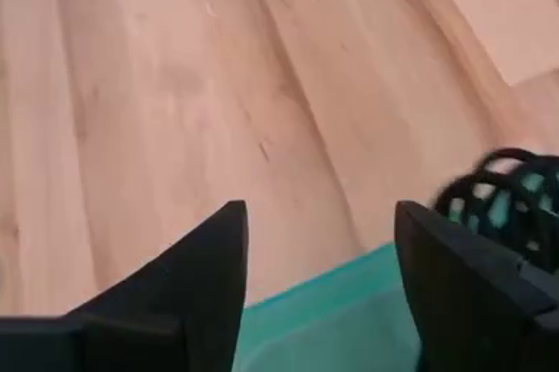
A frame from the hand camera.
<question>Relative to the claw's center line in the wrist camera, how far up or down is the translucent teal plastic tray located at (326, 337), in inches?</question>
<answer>down by 3.9 in</answer>
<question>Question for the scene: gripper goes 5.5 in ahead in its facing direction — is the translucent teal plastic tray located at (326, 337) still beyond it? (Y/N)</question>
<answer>N</answer>
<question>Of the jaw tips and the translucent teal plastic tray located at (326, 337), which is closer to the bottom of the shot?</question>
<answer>the translucent teal plastic tray located at (326, 337)</answer>
